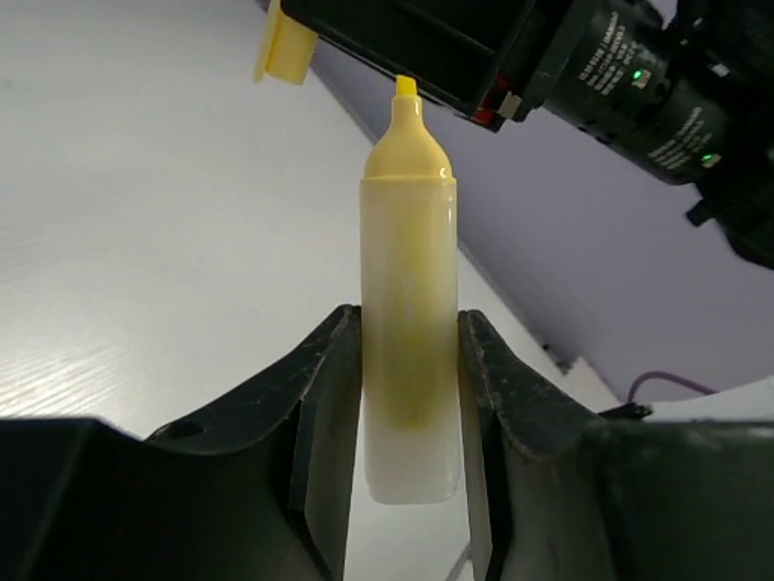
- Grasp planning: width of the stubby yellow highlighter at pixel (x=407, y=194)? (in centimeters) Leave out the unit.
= 2.3
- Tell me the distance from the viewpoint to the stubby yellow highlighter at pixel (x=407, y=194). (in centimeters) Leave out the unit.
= 13.5
